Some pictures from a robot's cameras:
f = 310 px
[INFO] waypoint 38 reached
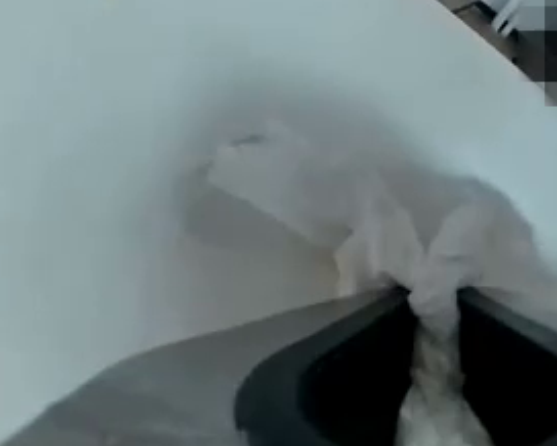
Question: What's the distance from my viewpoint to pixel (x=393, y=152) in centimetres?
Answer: 15.2 cm

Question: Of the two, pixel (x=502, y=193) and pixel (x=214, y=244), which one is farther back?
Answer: Pixel (x=502, y=193)

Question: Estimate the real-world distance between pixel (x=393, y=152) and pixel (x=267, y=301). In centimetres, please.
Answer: 9.6 cm

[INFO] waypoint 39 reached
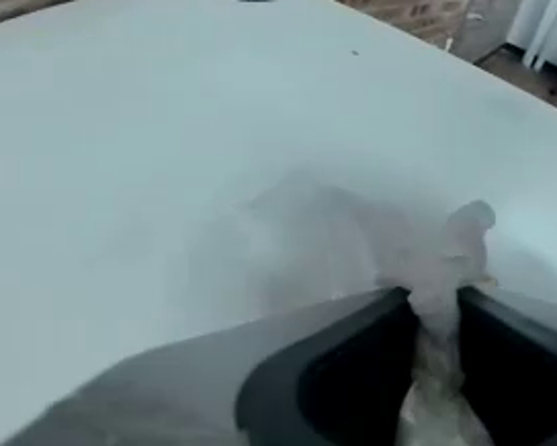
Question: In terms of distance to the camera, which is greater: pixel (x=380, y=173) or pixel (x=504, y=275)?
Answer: Pixel (x=380, y=173)

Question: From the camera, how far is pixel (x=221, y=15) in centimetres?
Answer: 34.3 cm

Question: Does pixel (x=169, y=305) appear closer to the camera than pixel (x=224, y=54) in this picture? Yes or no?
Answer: Yes

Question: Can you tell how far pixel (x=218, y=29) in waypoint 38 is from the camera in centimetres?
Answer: 16.1 cm

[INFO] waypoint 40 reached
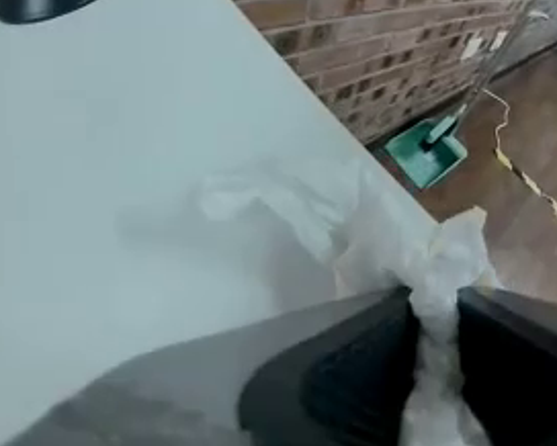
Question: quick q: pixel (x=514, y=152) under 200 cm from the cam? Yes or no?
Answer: Yes

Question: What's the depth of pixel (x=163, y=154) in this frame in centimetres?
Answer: 13.8 cm

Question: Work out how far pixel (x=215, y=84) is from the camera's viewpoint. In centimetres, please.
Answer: 15.6 cm

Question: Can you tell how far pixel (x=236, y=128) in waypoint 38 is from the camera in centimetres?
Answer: 13.9 cm

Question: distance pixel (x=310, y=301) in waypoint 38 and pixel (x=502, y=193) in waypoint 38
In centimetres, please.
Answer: 13.1 cm

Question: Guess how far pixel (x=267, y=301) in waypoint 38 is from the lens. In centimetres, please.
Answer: 11.6 cm

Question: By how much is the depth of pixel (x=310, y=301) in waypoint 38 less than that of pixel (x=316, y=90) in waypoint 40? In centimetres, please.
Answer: 49.4 cm

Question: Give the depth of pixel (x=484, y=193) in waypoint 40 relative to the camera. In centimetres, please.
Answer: 102.3 cm

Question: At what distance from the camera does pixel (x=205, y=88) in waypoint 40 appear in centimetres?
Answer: 15.4 cm

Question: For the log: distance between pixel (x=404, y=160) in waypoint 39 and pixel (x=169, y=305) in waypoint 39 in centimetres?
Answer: 16.0 cm

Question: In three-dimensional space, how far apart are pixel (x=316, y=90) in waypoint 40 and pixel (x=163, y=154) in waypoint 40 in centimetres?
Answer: 56.2 cm

